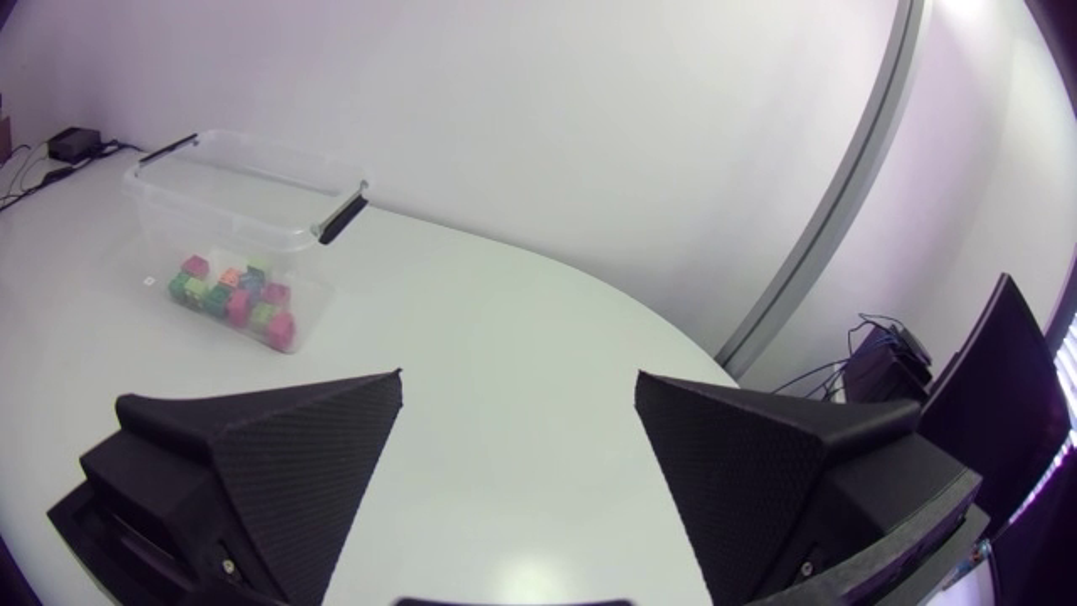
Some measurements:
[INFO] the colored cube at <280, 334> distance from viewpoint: 35.1 cm.
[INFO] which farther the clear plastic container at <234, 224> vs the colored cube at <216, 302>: The colored cube.
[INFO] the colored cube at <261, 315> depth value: 32.5 cm.
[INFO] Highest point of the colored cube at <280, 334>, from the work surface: 5.7 cm.
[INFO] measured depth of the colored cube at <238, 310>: 32.3 cm.
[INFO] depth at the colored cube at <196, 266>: 27.4 cm.
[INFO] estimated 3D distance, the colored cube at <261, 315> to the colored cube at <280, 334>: 3.5 cm.
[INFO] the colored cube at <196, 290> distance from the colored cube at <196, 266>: 4.8 cm.
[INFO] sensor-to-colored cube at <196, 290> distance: 30.2 cm.
